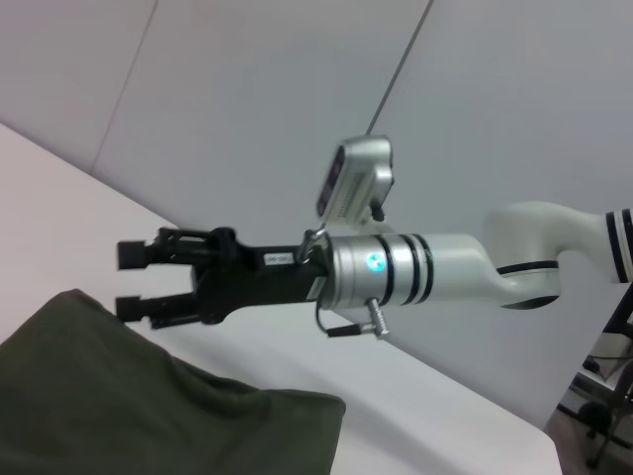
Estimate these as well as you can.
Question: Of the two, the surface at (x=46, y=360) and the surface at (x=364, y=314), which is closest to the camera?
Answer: the surface at (x=46, y=360)

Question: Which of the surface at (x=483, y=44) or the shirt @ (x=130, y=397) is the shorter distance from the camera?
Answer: the shirt @ (x=130, y=397)

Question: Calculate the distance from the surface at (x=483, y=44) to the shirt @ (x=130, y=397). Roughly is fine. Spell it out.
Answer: six hundred nine millimetres

